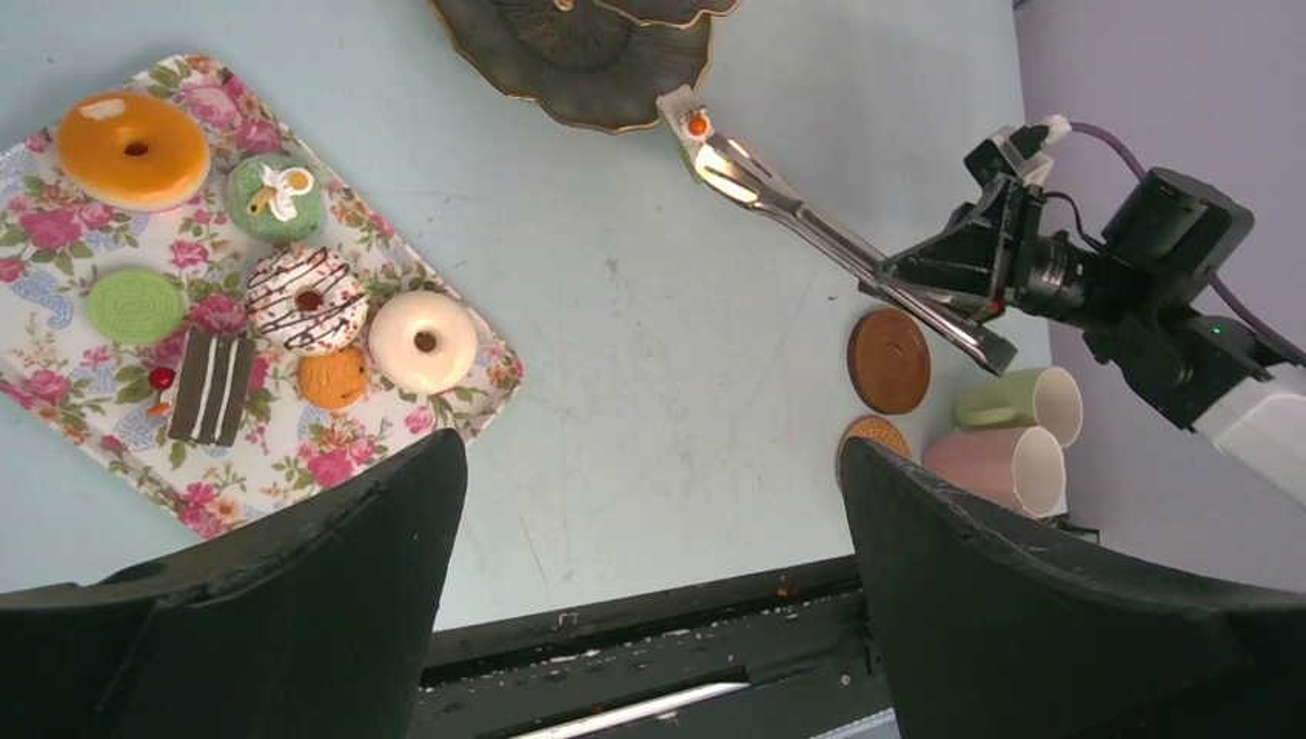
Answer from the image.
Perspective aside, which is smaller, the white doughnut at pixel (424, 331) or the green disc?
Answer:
The green disc.
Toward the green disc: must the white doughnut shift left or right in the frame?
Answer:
Left.
